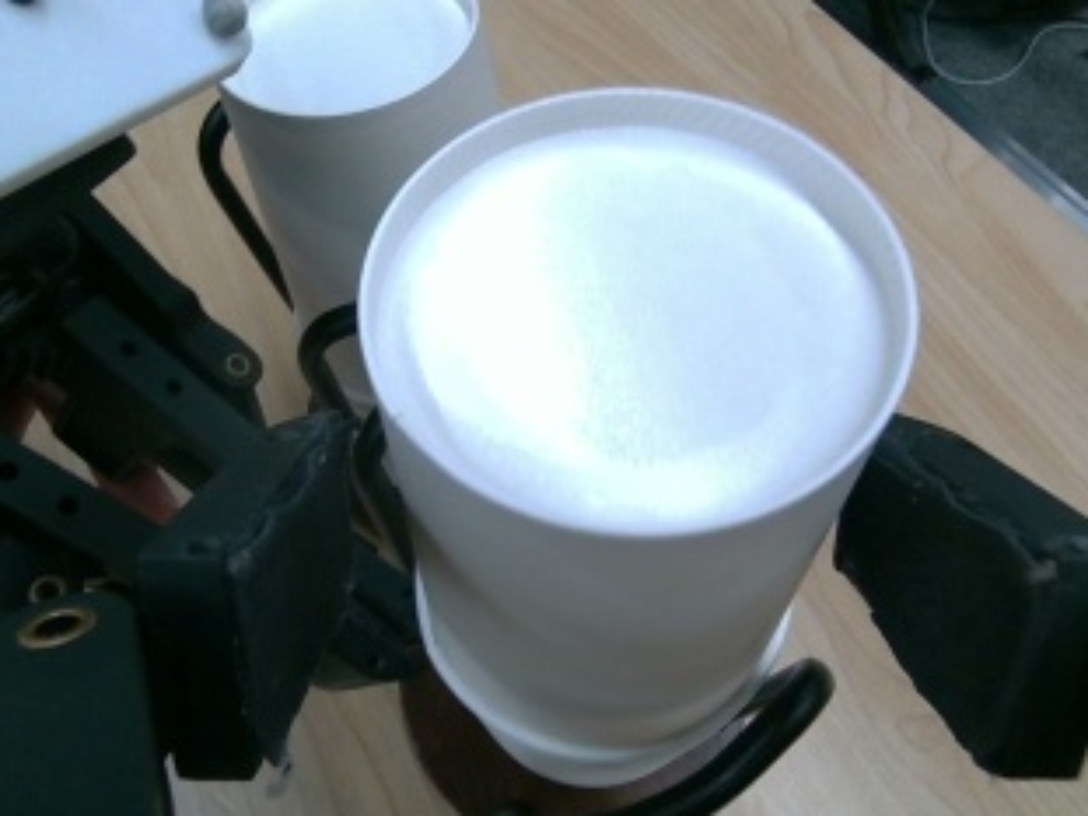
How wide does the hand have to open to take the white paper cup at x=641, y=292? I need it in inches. 2
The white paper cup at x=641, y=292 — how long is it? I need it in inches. 4
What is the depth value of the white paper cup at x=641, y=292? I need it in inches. 4
